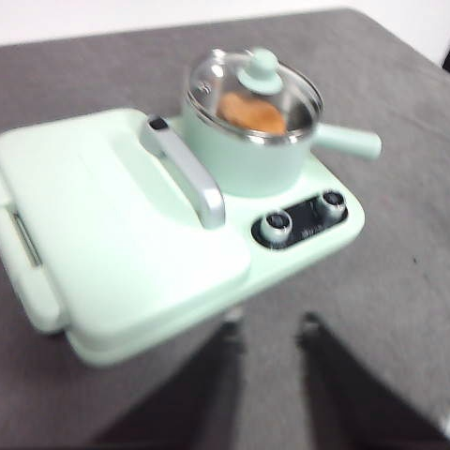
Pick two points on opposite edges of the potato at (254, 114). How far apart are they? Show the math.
Real span ≈ 7.6 cm
Endpoints: (218, 104), (286, 124)
Span in the image = sqrt((286 - 218)^2 + (124 - 104)^2) = 71 px
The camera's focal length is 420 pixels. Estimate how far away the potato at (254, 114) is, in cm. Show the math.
Distance = focal length * real span / span in the image = 420 * 7.6 / 71 = 45.0 cm
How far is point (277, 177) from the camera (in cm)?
48.0
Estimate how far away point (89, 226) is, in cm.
37.8
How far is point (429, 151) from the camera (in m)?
0.748
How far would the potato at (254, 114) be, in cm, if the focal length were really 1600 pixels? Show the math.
Distance = focal length * real span / span in the image = 1600 * 7.6 / 71 = 171.3 cm
